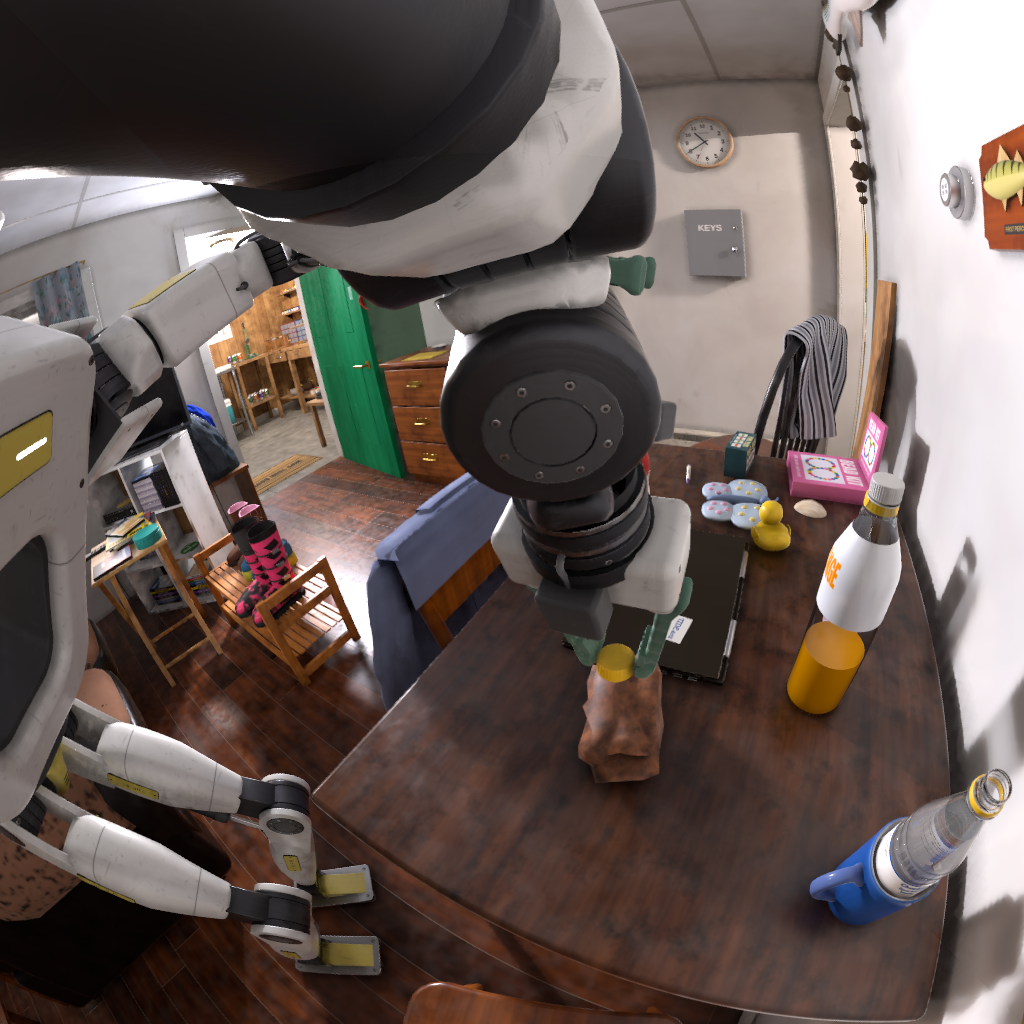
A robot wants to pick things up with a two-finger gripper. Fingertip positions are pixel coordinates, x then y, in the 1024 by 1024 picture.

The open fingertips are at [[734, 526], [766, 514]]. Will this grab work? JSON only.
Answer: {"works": false, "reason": "slips"}

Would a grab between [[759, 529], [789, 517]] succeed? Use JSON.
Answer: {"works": true}

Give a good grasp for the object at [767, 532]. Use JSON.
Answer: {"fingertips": [[750, 523], [791, 524]]}

